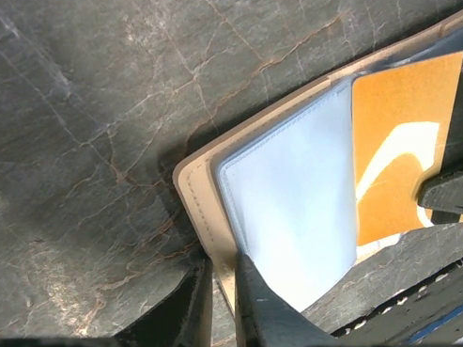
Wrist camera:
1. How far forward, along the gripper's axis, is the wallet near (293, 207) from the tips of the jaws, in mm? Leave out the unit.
14
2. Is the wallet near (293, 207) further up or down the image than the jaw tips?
up
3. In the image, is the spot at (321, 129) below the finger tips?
no
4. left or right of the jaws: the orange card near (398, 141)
right
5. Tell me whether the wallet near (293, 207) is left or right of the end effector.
right
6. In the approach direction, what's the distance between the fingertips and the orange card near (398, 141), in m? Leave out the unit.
0.036
